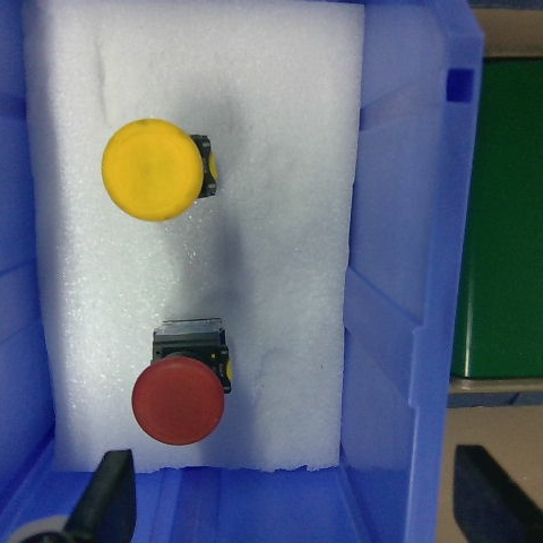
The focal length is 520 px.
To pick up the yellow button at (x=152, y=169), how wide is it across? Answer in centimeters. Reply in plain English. Around 3.8 centimetres across.
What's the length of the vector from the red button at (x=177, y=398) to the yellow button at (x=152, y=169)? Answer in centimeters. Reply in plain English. Just about 9.3 centimetres.
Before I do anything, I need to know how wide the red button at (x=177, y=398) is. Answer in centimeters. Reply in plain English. Best guess: 3.7 centimetres.
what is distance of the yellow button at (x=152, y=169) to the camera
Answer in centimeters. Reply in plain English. Roughly 19.8 centimetres.
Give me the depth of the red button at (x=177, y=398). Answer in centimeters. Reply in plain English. I'd estimate 21.6 centimetres.
